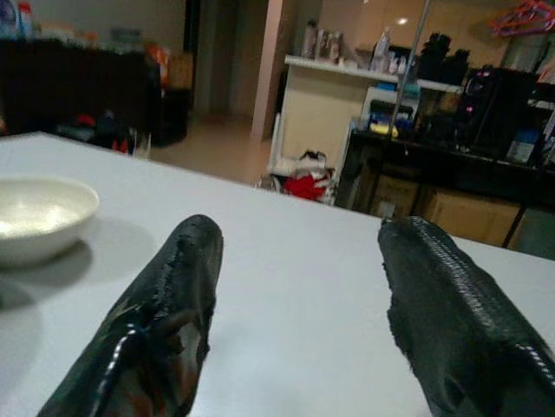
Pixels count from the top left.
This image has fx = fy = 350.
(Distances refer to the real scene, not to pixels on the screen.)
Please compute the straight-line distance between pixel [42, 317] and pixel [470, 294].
Pixel [470, 294] lies at a distance from pixel [42, 317] of about 36.1cm.
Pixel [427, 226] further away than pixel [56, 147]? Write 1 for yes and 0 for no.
0
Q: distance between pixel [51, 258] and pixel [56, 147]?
Pixel [51, 258] and pixel [56, 147] are 56.4cm apart.
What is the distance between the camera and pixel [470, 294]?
From the viewpoint of this photo, pixel [470, 294] is 6.4cm away.
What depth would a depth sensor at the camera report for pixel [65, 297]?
Looking through the camera, pixel [65, 297] is about 34.2cm away.
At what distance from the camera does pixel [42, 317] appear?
Measured from the camera, pixel [42, 317] is 31.4cm away.
